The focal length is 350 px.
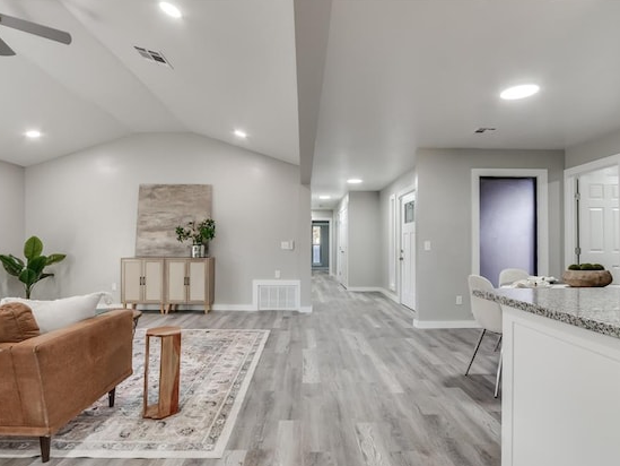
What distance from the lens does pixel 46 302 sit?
1.98 m

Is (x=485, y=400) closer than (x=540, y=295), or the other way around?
(x=540, y=295)

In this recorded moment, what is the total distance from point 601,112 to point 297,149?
3.25 meters

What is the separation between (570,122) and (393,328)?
2.92 m

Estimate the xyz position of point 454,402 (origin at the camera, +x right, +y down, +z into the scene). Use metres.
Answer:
(0.99, 1.16, 2.40)

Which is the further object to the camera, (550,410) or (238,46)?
(238,46)

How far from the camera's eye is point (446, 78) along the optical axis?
2.51 m

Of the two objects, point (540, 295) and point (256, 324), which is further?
point (256, 324)

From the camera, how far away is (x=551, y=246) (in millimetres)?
4392

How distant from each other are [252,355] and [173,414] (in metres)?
1.24

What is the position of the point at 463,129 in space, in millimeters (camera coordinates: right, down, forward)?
(1597, -1073, 3659)

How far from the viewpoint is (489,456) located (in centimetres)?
179

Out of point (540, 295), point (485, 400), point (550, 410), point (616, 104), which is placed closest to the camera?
point (550, 410)

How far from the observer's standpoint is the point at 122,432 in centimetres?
201

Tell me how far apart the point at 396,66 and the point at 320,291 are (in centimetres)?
637

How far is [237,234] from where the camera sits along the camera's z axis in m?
5.73

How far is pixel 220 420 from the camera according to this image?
2161mm

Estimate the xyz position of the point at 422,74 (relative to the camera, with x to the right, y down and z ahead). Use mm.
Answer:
(785, -1102, 2449)

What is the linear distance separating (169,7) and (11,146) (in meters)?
4.30

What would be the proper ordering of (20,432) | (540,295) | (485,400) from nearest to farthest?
(540,295), (20,432), (485,400)

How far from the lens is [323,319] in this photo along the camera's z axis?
5122mm

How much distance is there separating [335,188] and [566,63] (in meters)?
5.41

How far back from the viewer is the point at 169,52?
3085 mm
